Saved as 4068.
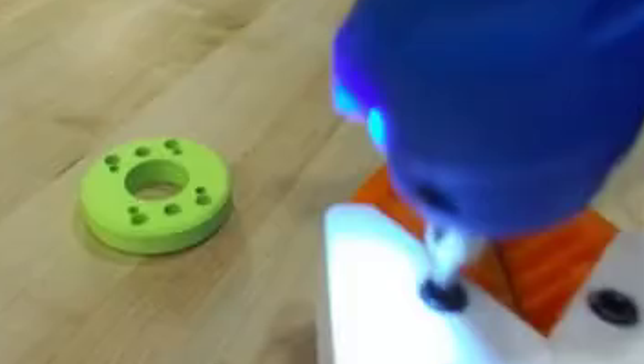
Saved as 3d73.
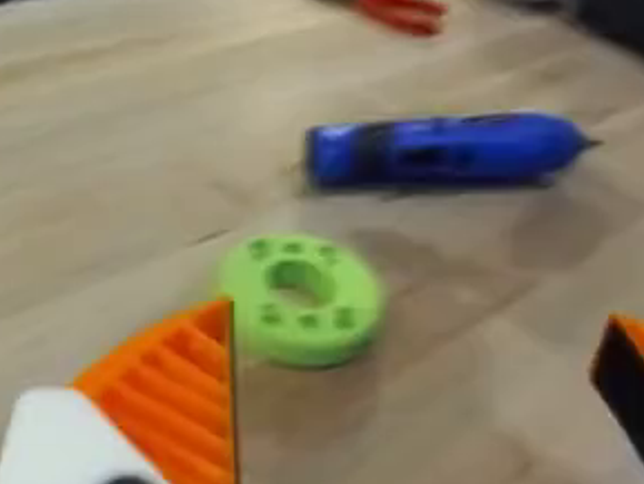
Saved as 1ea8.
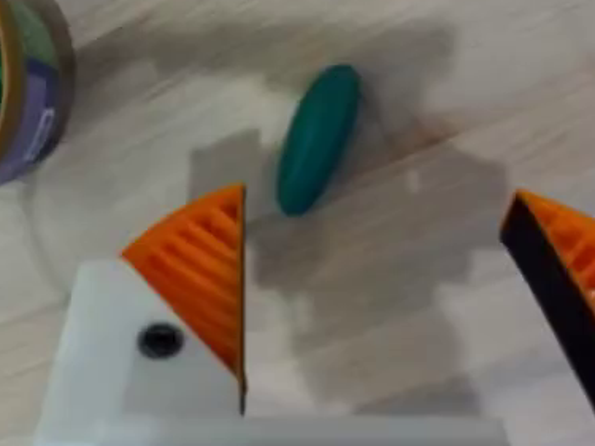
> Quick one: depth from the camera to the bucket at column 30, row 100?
~287 millimetres
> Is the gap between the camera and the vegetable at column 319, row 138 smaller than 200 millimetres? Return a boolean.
False
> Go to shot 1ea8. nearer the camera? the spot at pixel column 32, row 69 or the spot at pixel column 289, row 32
The spot at pixel column 32, row 69
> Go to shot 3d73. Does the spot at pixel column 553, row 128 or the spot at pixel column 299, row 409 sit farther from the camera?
The spot at pixel column 553, row 128
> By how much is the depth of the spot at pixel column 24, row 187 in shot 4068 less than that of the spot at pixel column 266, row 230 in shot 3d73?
83 millimetres
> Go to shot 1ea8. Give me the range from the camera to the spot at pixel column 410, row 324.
~362 millimetres
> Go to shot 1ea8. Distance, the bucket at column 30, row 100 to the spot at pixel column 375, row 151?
~199 millimetres
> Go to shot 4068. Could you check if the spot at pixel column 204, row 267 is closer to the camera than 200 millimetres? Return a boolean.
False
